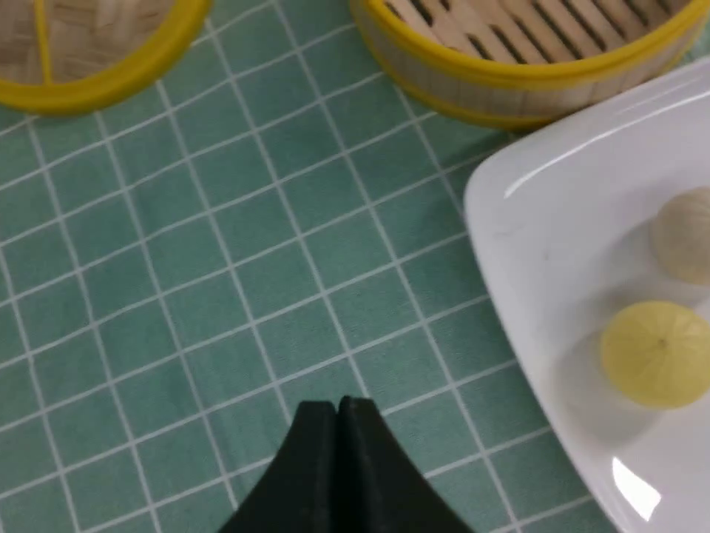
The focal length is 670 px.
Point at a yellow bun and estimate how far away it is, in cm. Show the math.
Pixel: (661, 354)
Endpoints: (627, 397), (692, 311)
Apparent span = √((692 - 627)² + (397 - 311)²) = 108 px
Physical span ≈ 5.3 cm
Depth = focal length × physical span / apparent span = 670 × 5.3 / 108 = 32.9 cm
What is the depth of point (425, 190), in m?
0.411
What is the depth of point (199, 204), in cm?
43.6
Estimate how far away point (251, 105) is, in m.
0.444
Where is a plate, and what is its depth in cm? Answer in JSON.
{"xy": [539, 223], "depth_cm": 38.4}
